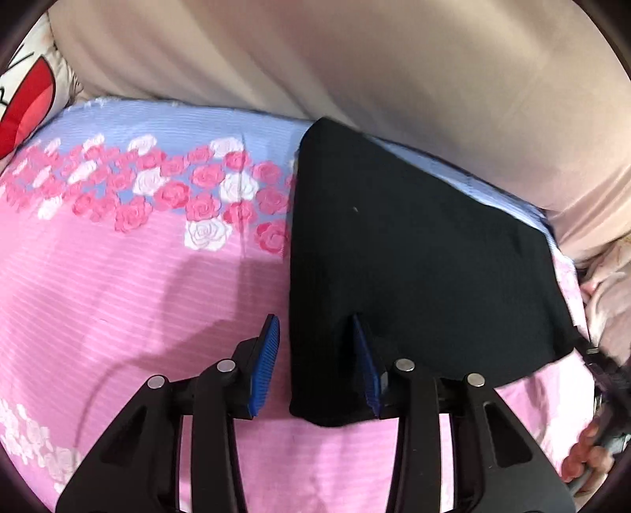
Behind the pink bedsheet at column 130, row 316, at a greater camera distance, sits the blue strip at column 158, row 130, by 9.4 cm.
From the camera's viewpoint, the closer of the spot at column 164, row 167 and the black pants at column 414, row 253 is the black pants at column 414, row 253.
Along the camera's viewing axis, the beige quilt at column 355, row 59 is 16.5 cm out.
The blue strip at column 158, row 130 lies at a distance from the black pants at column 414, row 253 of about 29.4 cm.
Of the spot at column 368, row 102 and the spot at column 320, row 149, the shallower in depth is the spot at column 320, row 149.
